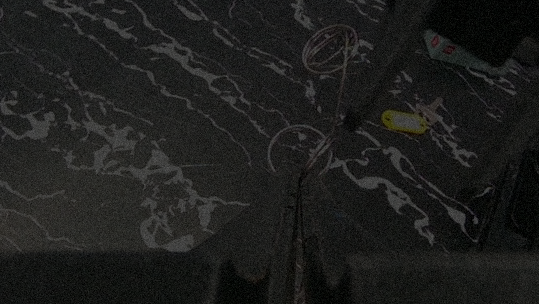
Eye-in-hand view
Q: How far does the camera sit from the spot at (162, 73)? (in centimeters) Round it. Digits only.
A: 38
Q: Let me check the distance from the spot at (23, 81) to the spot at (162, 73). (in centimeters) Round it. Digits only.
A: 10
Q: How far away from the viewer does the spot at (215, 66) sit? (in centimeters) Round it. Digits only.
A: 40
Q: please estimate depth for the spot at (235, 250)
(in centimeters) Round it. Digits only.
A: 8
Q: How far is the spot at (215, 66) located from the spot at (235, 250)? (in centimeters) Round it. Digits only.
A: 33
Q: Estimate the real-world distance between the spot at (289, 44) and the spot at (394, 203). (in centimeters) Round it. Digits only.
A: 19
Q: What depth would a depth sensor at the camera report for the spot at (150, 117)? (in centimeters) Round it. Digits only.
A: 35
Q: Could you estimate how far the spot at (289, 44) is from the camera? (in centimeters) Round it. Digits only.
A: 45
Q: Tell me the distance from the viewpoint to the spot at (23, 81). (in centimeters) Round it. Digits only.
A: 33
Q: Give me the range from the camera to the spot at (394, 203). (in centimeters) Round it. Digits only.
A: 37
